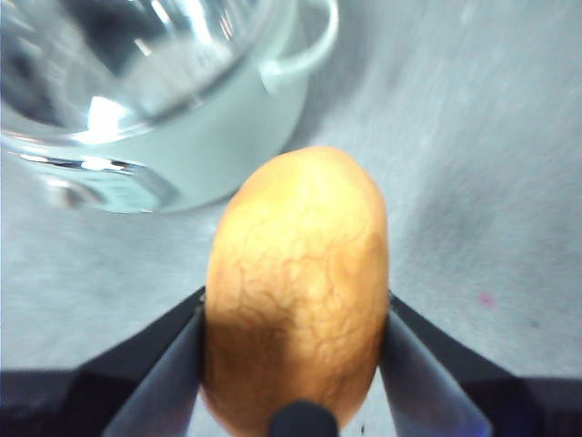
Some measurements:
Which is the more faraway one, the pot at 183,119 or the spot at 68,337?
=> I think the spot at 68,337.
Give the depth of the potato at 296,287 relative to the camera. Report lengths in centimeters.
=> Somewhere near 9.1 cm.
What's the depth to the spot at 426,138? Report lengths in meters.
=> I'd estimate 0.361 m.
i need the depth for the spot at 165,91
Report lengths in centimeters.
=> Roughly 38.2 cm.
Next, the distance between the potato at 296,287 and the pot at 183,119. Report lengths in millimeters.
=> About 179 mm apart.
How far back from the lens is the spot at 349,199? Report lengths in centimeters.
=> Its depth is about 10.3 cm.
